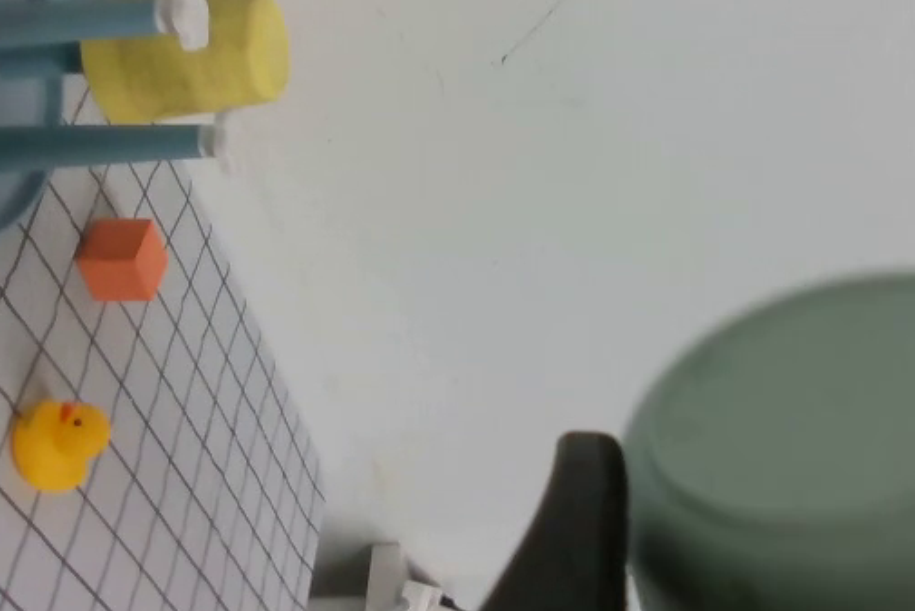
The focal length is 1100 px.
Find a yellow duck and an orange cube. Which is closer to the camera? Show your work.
Yellow duck: pixel (57, 443), depth ≈ 56.5 cm
Orange cube: pixel (122, 258), depth ≈ 63.6 cm
Depths: 56.5 < 63.6
Closer: yellow duck
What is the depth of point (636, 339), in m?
0.905
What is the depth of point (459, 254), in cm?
85.4
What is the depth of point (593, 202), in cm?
80.8
